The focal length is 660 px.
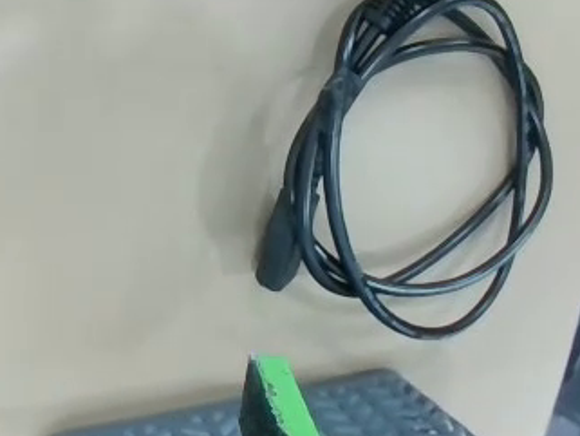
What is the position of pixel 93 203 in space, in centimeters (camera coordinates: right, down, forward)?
(-8.3, -0.6, 27.0)

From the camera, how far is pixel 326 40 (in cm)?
25.0

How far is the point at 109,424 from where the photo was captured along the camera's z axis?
0.289 meters

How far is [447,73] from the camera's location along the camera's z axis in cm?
25.8

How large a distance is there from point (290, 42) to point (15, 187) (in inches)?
5.21

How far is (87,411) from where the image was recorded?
0.980ft

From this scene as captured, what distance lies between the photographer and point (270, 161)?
26.4cm

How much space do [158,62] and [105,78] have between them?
23mm

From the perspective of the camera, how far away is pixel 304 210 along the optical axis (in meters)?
0.257

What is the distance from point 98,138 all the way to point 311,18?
99mm

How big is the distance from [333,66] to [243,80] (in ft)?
0.118

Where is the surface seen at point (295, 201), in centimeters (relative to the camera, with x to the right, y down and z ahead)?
(0.2, -0.6, 25.7)

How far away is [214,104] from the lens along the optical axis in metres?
0.257

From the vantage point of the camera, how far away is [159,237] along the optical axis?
0.898 feet

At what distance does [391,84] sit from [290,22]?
1.84 inches

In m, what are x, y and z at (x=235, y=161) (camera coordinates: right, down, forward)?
(-0.022, -0.022, 0.264)

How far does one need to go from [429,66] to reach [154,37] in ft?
0.361

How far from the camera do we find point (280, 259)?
0.887 ft
